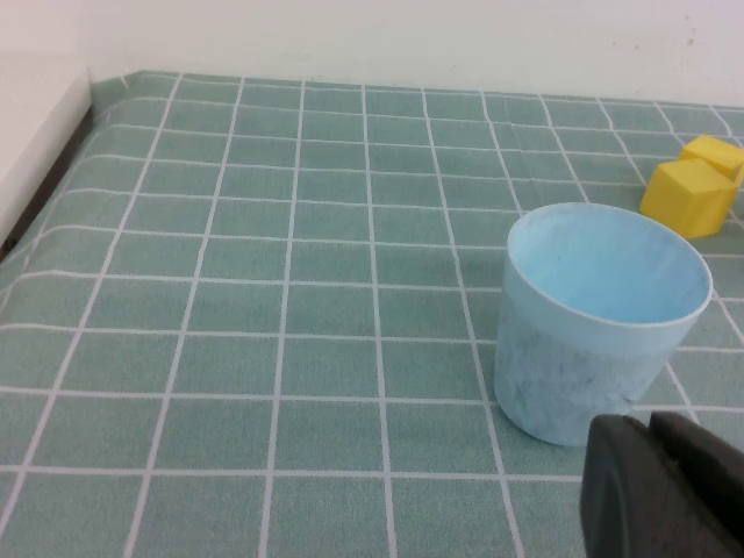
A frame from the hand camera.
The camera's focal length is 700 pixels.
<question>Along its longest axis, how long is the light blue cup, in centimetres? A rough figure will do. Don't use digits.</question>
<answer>ten centimetres</answer>
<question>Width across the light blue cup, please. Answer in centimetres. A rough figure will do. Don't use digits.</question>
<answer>seven centimetres</answer>
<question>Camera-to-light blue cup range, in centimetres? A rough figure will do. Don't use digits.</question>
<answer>twenty-five centimetres</answer>
